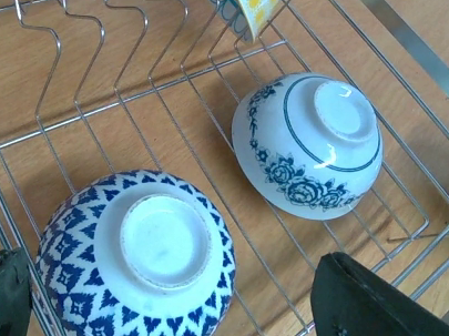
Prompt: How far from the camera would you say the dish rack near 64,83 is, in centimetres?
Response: 34.1

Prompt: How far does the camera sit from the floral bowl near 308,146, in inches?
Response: 11.4

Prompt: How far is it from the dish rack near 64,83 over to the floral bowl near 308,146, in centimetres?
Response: 18.8

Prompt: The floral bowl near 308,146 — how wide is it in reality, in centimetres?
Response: 10.0

